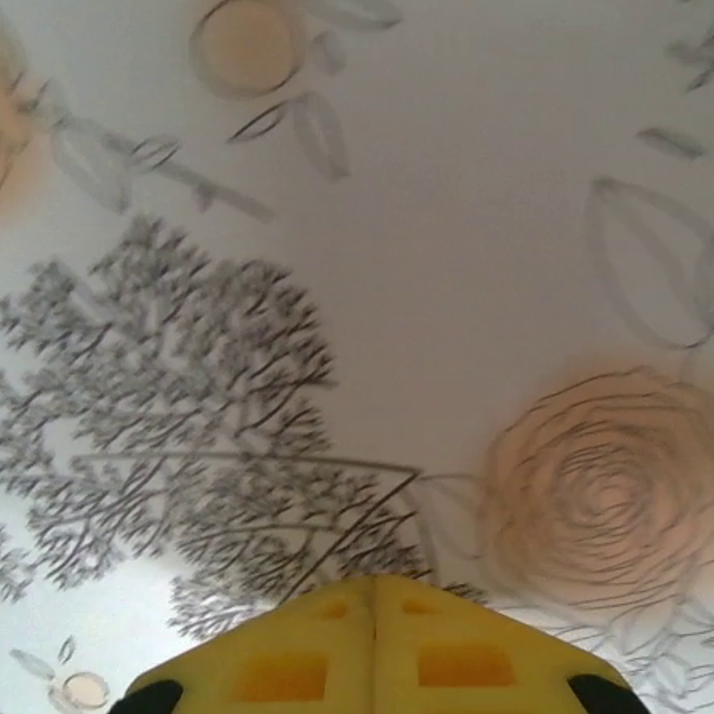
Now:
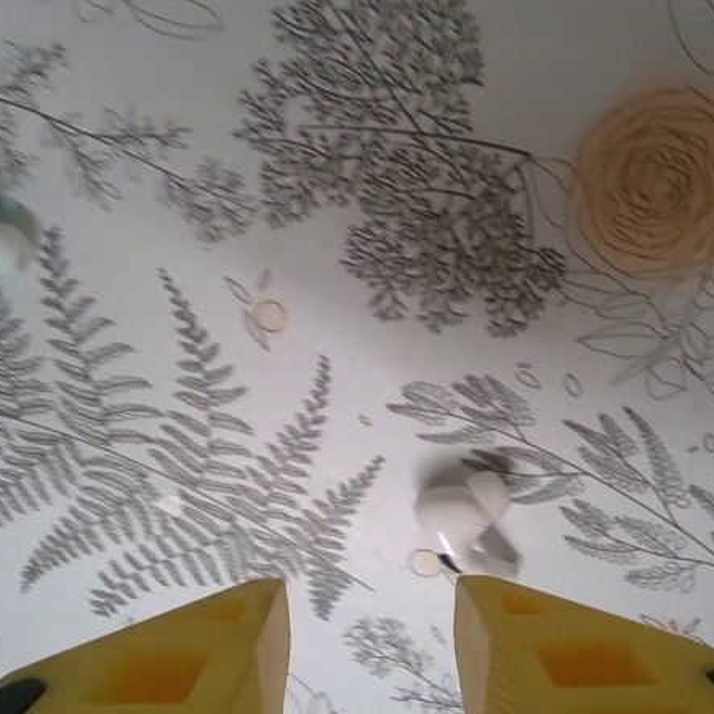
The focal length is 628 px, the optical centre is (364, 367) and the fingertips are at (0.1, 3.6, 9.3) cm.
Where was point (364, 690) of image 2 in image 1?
out of view
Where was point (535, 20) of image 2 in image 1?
[400, 289]
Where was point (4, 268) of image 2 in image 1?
out of view
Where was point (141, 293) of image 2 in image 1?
out of view
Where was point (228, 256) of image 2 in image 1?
[8, 627]
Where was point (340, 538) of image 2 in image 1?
out of view
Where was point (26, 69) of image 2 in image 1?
out of view
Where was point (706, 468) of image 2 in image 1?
out of view
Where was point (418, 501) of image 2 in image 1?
out of view
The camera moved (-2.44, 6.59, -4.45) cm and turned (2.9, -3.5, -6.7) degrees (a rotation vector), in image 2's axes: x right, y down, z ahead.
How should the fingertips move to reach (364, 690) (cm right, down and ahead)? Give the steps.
Same point in image 1: out of view, so can't triangulate
Depth: about 17.1 cm
Right of the camera = (x - centre x) * depth / focal length = (364 - 364) * 17.1 / 628 = 0.0 cm
Down from the camera = (y - centre y) * depth / focal length = (690 - 367) * 17.1 / 628 = 8.8 cm
Offset = (right, down, depth) - fingertips = (0.0, 8.8, 17.1) - (0.1, 3.6, 9.3) = (-0.1, 5.2, 7.8) cm
Between the fingers? no
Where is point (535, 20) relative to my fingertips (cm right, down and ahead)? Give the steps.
Same point in image 1: (400, 289)
Lens distortion: small
Corrected for the turn = (400, 289) rotated by (-2.9, 3.5, 6.7) degrees = (445, 328)
Disparity in y = 328 - 20 = 308 px
Pixels from centre = 328 - 367 = -39 px
Depth = (focal length * move down - pixels from centre * move ahead) / disparity = (628 * 6.59 - (-39) * (-4.45)) / 308 = (4138.52 - 173.55) / 308 = 3964.97 / 308 = 12.9 cm
Right of the camera = (x - centre x) * depth / focal length = (535 - 364) * 12.9 / 628 = 3.5 cm
Down from the camera = (y - centre y) * depth / focal length = (20 - 367) * 12.9 / 628 = -7.1 cm
Offset = (right, down, depth) - fingertips = (3.5, -7.1, 12.9) - (0.1, 3.6, 9.3) = (3.4, -10.7, 3.6) cm
Between the fingers? no
